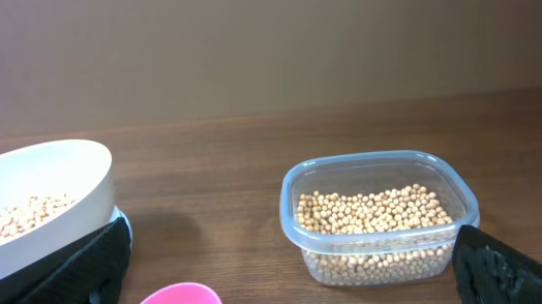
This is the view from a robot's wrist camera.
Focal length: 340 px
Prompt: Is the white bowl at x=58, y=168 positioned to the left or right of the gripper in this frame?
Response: left

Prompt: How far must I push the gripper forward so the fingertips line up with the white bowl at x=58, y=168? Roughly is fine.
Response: about 9 inches

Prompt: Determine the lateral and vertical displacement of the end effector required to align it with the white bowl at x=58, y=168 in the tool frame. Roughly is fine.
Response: 10 inches left, 5 inches down

